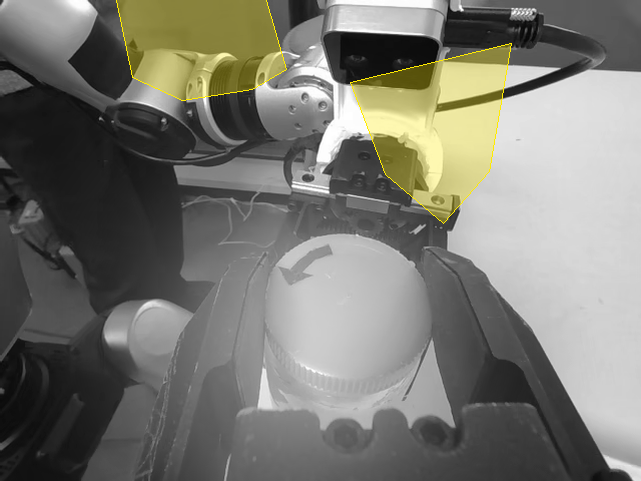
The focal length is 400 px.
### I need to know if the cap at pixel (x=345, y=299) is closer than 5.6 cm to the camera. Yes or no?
No

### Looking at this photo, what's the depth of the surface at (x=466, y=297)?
Roughly 9.6 cm

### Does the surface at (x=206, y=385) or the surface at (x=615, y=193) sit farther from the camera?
The surface at (x=615, y=193)

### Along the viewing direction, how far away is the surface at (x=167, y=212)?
Roughly 101.9 cm

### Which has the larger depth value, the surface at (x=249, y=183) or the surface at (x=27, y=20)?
The surface at (x=249, y=183)

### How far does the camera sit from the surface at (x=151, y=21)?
Roughly 137.4 cm

